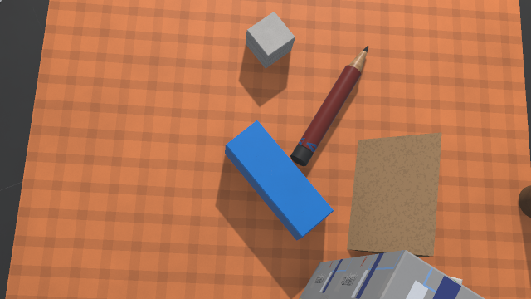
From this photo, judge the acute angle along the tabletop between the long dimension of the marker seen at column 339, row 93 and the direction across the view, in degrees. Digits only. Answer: 59
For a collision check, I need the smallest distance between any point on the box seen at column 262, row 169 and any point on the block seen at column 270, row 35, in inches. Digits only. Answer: 2.1
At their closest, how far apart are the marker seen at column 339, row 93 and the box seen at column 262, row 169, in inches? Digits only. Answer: 0.3
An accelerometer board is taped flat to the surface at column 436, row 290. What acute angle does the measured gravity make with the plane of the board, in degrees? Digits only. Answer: 90
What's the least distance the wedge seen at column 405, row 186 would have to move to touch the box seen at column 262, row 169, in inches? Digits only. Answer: 0.8
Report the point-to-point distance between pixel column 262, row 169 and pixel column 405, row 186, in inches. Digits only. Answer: 4.2
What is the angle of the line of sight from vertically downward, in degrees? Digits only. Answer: 14
